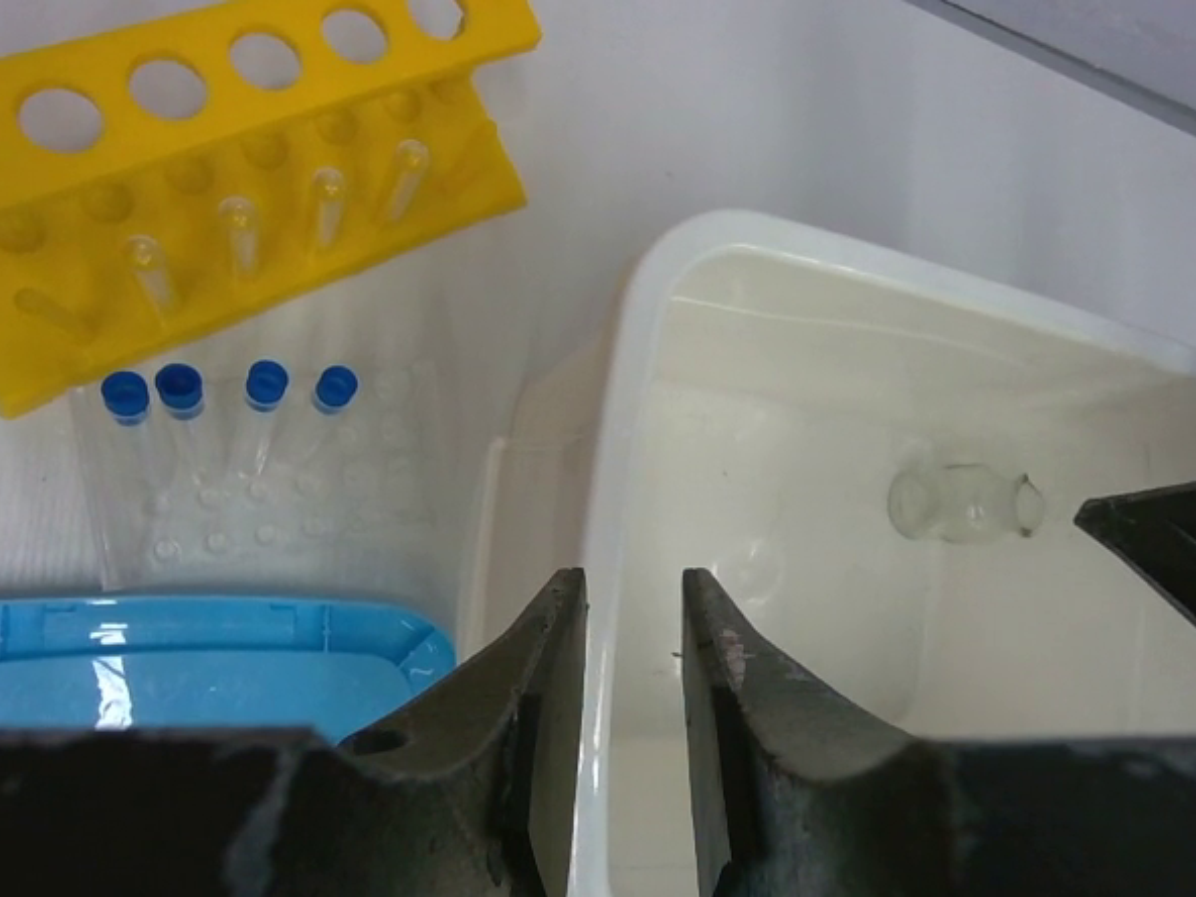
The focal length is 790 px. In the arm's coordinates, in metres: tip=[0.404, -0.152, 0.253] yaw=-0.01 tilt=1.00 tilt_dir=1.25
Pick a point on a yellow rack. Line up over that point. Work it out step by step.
Yellow rack: pixel (332, 152)
Going straight down, the gripper lands at: (413, 551)
Offset right in the picture ≈ -0.039 m
Offset up in the picture ≈ 0.174 m
Picture right, in the arm's axes = (cos(yaw), sin(yaw)) = (cos(-0.01), sin(-0.01)) = (1.000, -0.010)
Picture up, in the arm's axes = (-sin(yaw), cos(yaw)) = (0.010, 1.000)
Move = offset right · picture right + offset up · picture up = -0.039 · (1.000, -0.010) + 0.174 · (0.010, 1.000) = (-0.037, 0.174) m
New position = tip + move = (0.404, -0.152) + (-0.037, 0.174) = (0.367, 0.022) m
Length of the move = √((-0.037)² + 0.174²) = 0.178 m
Lined up already (within 0.02 m)? 0.178 ≥ 0.02, so no
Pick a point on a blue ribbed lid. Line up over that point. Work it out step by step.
Blue ribbed lid: pixel (178, 384)
Going straight down, the gripper lands at: (413, 551)
Offset right in the picture ≈ -0.089 m
Offset up in the picture ≈ 0.057 m
Picture right, in the arm's axes = (cos(yaw), sin(yaw)) = (cos(-0.01), sin(-0.01)) = (1.000, -0.010)
Picture up, in the arm's axes = (-sin(yaw), cos(yaw)) = (0.010, 1.000)
Move = offset right · picture right + offset up · picture up = -0.089 · (1.000, -0.010) + 0.057 · (0.010, 1.000) = (-0.088, 0.058) m
New position = tip + move = (0.404, -0.152) + (-0.088, 0.058) = (0.316, -0.094) m
Length of the move = √((-0.088)² + 0.058²) = 0.105 m
Lined up already (within 0.02 m)? 0.105 ≥ 0.02, so no
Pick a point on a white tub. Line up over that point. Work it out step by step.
White tub: pixel (794, 362)
Going straight down, the gripper lands at: (413, 551)
Offset right in the picture ≈ 0.156 m
Offset up in the picture ≈ 0.086 m
Picture right, in the arm's axes = (cos(yaw), sin(yaw)) = (cos(-0.01), sin(-0.01)) = (1.000, -0.010)
Picture up, in the arm's axes = (-sin(yaw), cos(yaw)) = (0.010, 1.000)
Move = offset right · picture right + offset up · picture up = 0.156 · (1.000, -0.010) + 0.086 · (0.010, 1.000) = (0.157, 0.084) m
New position = tip + move = (0.404, -0.152) + (0.157, 0.084) = (0.561, -0.068) m
Length of the move = √(0.157² + 0.084²) = 0.178 m
Lined up already (within 0.02 m)? 0.178 ≥ 0.02, so no
